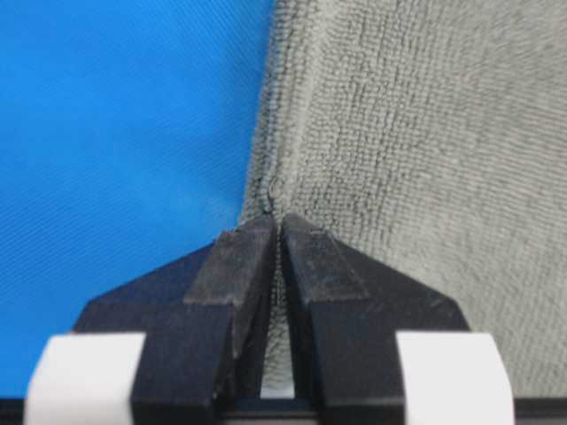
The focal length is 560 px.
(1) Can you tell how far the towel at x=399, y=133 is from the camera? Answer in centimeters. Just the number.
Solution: 16.8
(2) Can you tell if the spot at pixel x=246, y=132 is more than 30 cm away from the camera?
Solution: nope
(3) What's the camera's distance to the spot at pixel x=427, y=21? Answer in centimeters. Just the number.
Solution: 16.4
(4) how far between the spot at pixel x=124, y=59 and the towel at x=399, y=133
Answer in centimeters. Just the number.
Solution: 8.1
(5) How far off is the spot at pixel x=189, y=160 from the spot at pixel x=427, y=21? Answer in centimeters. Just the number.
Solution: 8.0
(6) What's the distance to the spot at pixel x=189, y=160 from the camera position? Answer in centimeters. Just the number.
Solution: 15.2
